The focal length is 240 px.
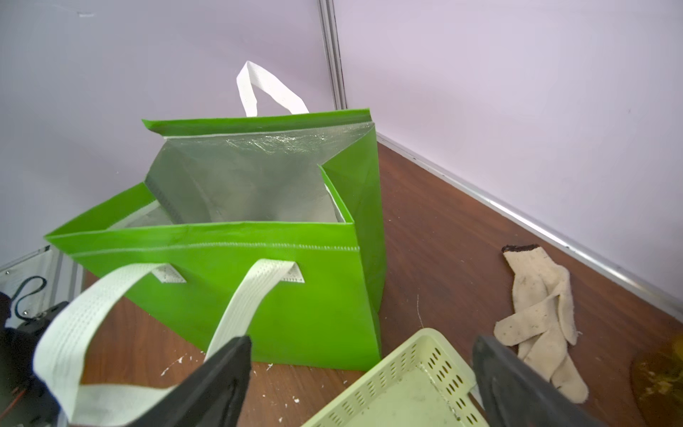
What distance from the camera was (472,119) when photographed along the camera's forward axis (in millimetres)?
453

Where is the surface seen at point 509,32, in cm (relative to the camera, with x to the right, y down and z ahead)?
(23.2, -24.6, 34.6)

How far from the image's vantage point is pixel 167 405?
0.197 feet

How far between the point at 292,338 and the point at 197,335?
0.408ft

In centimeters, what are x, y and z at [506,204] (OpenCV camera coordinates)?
(31.0, -1.8, 47.4)

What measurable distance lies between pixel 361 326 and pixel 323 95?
70.6cm

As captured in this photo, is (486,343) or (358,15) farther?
(358,15)

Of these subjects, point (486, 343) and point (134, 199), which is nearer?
point (486, 343)

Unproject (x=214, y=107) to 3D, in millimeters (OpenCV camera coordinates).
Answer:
(-347, -256, 613)

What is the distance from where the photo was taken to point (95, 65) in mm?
465

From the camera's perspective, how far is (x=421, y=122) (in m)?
0.55

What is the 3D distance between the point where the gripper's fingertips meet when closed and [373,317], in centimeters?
13.9

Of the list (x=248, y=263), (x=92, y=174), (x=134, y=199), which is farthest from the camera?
(x=92, y=174)

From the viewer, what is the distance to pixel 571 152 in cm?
35.5

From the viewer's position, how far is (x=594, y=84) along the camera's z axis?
0.994 ft

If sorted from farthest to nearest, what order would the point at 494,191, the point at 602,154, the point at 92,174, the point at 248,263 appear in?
the point at 92,174
the point at 494,191
the point at 602,154
the point at 248,263

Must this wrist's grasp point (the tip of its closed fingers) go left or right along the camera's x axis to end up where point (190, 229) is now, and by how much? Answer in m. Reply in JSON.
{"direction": "left", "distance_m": 0.112}

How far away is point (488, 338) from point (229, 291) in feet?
0.68

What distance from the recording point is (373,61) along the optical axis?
23.05 inches

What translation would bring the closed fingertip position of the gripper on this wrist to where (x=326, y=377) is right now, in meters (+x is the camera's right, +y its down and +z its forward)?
(-0.031, 0.153, 0.224)

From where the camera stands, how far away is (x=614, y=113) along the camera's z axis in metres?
0.30

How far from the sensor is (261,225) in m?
0.16

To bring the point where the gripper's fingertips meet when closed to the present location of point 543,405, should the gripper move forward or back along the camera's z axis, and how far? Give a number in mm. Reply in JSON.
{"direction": "back", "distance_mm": 35}

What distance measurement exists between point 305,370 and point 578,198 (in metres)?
0.48

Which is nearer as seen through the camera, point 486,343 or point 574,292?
point 486,343

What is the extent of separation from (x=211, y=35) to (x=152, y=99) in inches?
7.47

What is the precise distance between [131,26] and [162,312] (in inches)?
21.22
